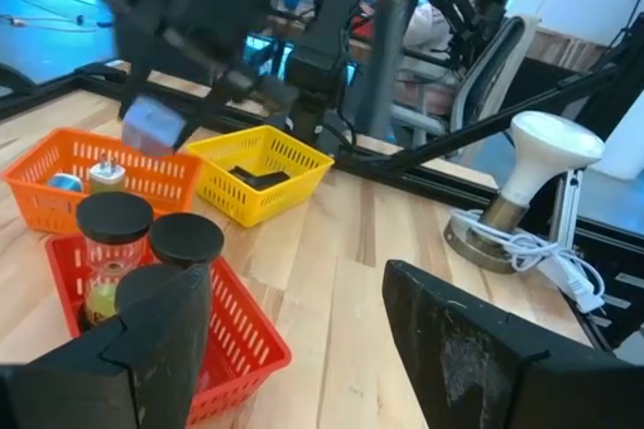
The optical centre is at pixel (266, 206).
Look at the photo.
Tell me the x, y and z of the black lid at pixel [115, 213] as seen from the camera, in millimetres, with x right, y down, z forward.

(-92, 5, 250)

